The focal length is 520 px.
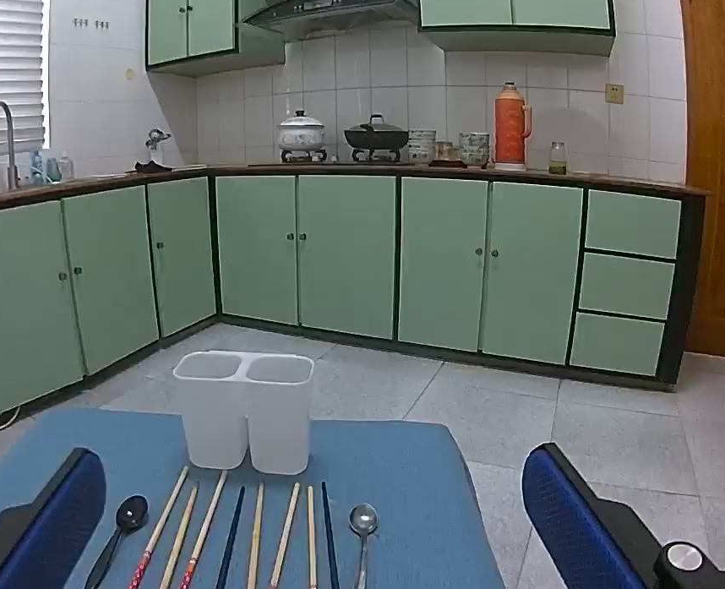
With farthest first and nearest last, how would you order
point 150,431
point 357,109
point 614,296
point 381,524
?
point 357,109, point 614,296, point 150,431, point 381,524

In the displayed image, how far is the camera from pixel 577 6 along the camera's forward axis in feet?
5.359

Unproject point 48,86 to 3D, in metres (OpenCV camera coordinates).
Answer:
(-1.421, -0.973, 1.935)

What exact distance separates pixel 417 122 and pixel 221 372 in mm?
2146

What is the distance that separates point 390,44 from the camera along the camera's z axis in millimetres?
2401

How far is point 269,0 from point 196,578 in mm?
2727

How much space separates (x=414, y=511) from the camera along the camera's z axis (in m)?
0.502

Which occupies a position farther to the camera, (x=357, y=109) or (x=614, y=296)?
(x=357, y=109)

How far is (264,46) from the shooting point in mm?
2433

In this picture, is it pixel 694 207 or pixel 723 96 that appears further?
pixel 723 96

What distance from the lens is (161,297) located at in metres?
2.144

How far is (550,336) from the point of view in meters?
1.929

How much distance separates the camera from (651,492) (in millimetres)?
1229

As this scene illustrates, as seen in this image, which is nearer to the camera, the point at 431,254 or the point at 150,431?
the point at 150,431

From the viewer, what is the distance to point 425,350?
2.168 meters

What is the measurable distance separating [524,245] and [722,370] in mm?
1188

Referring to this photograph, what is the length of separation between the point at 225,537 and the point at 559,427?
4.626 ft

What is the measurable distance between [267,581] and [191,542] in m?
0.093

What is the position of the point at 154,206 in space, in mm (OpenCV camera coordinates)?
(-868, -373, 2037)

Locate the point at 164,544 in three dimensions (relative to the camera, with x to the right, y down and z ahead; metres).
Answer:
(-0.185, 0.240, 0.430)

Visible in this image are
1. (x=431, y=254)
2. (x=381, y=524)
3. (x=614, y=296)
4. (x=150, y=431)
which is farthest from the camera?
(x=431, y=254)

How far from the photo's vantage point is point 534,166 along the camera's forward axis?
217.9 centimetres

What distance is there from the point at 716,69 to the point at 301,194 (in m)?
2.042
